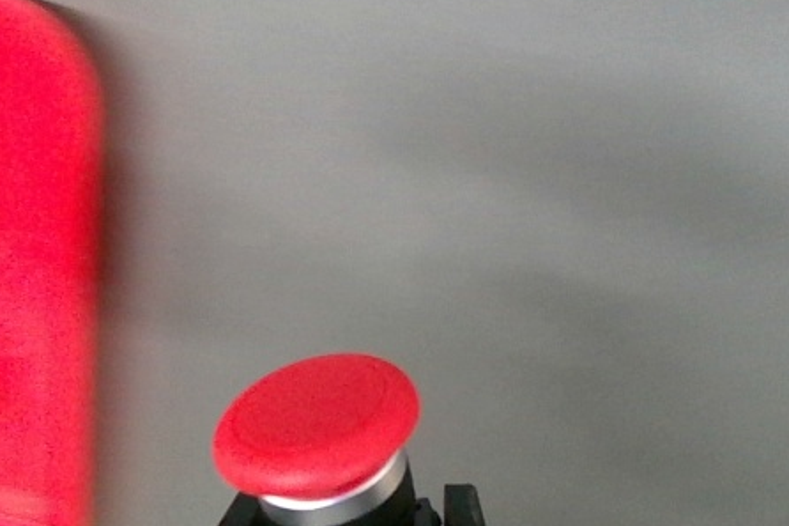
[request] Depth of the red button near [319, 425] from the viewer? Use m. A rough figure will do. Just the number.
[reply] 0.13
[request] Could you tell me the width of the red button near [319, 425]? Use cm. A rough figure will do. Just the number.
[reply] 4
